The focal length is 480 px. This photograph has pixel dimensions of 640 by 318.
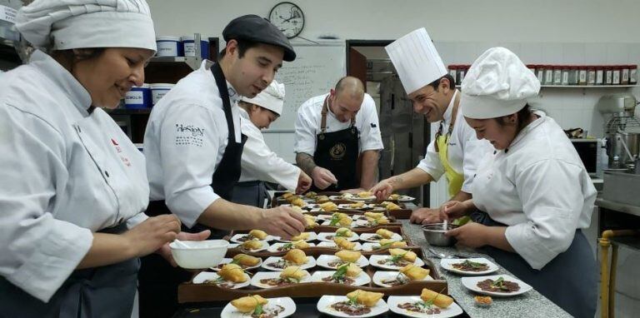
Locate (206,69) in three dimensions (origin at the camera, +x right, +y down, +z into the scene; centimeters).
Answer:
(-46, -36, 194)

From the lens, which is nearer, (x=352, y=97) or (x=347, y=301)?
(x=347, y=301)

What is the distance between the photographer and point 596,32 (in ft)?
18.8

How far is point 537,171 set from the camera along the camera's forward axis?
1.72 metres

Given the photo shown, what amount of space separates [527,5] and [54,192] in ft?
19.2

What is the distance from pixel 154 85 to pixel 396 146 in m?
3.98

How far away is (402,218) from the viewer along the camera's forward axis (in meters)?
2.55

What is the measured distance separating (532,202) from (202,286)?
45.9 inches

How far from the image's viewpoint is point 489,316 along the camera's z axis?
1.26 m

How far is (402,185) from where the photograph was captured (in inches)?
123

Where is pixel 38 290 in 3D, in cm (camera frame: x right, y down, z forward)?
(-60, 28, 102)

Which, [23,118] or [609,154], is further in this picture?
[609,154]

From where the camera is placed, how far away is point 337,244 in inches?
73.8

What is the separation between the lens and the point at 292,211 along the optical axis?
1.65 m

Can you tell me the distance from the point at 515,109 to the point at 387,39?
3.93 meters

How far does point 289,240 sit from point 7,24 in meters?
1.48

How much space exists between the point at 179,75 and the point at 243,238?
2.63m

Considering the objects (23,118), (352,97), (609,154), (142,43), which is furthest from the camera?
(609,154)

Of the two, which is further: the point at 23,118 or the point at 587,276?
the point at 587,276

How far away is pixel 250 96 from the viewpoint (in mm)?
1996

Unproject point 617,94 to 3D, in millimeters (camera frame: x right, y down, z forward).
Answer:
(3437, -747, 5555)

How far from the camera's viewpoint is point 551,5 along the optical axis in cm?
571

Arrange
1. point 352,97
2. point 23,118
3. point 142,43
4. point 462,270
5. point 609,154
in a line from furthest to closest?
point 609,154, point 352,97, point 462,270, point 142,43, point 23,118
